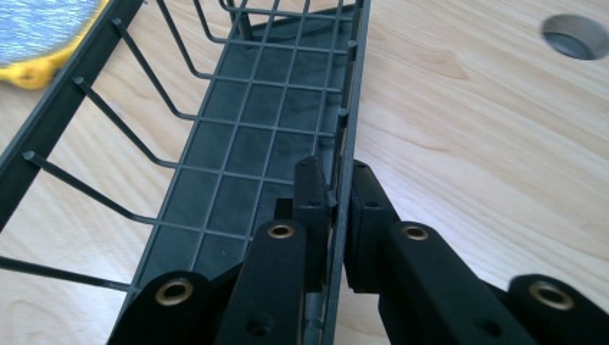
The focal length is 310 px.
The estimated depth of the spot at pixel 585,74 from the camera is 21.4 centimeters.
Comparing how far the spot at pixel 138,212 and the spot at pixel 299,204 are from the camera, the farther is the spot at pixel 138,212.
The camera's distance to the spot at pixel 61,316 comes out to 15.9 centimeters.
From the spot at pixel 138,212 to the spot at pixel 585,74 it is 30.8 centimeters.
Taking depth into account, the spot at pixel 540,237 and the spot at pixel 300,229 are 16.0 centimeters apart.
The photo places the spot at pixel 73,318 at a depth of 15.9 centimeters.
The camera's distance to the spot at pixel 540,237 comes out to 16.7 centimeters.
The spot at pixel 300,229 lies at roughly 7.5 centimeters from the camera.
